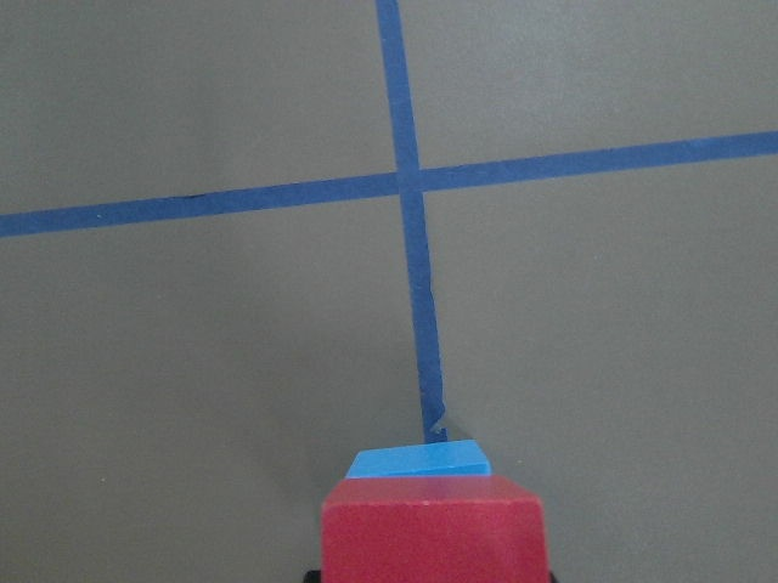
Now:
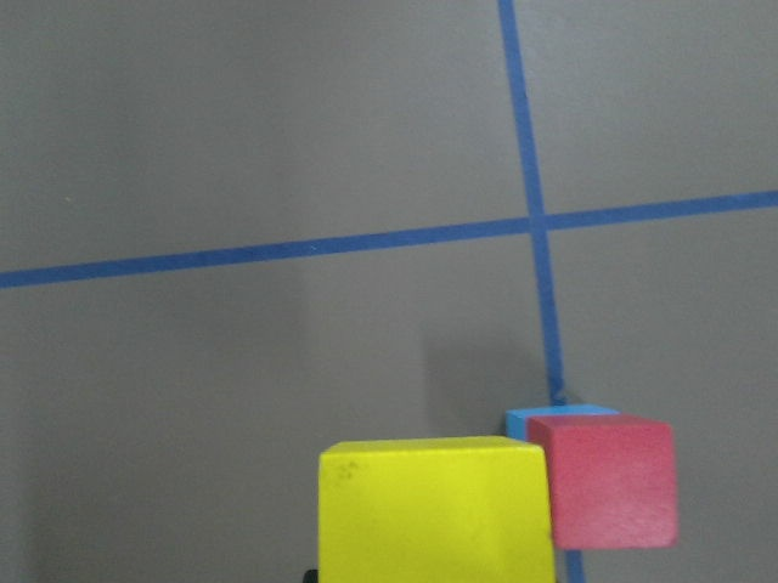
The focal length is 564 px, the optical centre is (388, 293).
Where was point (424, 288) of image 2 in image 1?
[250, 273]
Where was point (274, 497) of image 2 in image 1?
[35, 564]
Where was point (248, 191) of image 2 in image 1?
[13, 139]
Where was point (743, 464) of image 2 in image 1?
[699, 527]
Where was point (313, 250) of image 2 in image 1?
[97, 221]
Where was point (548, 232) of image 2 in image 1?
[424, 193]
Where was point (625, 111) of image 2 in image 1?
[539, 19]
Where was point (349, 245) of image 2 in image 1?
[147, 214]
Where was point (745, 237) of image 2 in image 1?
[710, 198]
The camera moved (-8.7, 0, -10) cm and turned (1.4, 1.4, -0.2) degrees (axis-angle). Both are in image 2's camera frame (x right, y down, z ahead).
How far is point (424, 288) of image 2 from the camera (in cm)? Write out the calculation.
In image 1: (250, 273)
Lens distortion: small
With the camera's turn undone = (250, 273) rotated by (-1.4, -1.4, 0.2) degrees = (235, 286)
Disparity in x = 235 − 424 = -189 px
Pixels from centre = 235 − 388 = -153 px
Depth = (focal length × move right − pixels from centre × move ahead) / disparity = (564 × (-8.7) − (-153) × (-10)) / (-189) = (-4906.8 − 1530) / (-189) = -6436.8 / (-189) = 34.1 cm
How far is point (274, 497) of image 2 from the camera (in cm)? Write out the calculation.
In image 1: (35, 564)
Lens distortion: small
With the camera's turn undone = (35, 564) rotated by (-1.4, -1.4, 0.2) degrees = (10, 584)
Disparity in x = 10 − 274 = -264 px
Pixels from centre = 10 − 388 = -378 px
Depth = (focal length × move right − pixels from centre × move ahead) / disparity = (564 × (-8.7) − (-378) × (-10)) / (-264) = (-4906.8 − 3780) / (-264) = -8686.8 / (-264) = 32.9 cm
